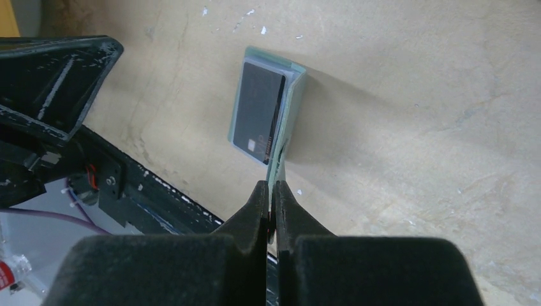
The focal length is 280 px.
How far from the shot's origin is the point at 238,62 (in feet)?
0.93

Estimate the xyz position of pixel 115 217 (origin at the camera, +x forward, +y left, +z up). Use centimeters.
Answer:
(45.5, 26.5, -9.9)

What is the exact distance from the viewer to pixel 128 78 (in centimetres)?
35.9

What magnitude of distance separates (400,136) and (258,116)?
0.434ft

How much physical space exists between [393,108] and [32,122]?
261 mm

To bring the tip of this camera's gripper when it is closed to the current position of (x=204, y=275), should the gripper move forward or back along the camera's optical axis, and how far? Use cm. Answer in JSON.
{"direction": "back", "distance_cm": 11.8}

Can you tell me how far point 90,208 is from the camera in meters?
0.48

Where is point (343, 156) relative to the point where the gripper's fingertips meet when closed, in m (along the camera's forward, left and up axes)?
(0.113, -0.066, 0.016)

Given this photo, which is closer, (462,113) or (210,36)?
(462,113)

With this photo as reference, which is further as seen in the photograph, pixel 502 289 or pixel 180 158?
pixel 180 158

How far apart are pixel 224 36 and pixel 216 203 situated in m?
0.20

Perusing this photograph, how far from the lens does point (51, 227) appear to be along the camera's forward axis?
0.57 meters

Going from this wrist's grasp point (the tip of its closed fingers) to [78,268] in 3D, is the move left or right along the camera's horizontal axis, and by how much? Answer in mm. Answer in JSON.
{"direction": "left", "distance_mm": 21}

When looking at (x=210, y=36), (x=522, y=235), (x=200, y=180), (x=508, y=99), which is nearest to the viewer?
(x=508, y=99)

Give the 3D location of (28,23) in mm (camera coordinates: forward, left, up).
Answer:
(359, 323, 175)

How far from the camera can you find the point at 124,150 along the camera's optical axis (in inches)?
16.00

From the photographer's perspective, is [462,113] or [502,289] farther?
[502,289]

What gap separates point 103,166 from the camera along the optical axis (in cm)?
42.1

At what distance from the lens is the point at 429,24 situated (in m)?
0.20

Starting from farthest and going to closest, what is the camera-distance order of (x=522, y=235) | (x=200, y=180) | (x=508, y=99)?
(x=200, y=180) > (x=522, y=235) > (x=508, y=99)

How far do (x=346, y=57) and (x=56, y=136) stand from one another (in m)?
0.23

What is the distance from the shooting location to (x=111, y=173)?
0.42m

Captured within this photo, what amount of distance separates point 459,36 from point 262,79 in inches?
6.28

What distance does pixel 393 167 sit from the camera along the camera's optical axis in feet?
0.81

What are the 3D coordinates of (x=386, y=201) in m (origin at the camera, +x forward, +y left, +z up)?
(0.257, -0.104, -0.040)

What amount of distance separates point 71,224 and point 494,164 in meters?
0.66

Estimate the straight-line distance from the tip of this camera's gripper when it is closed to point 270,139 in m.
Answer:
0.13
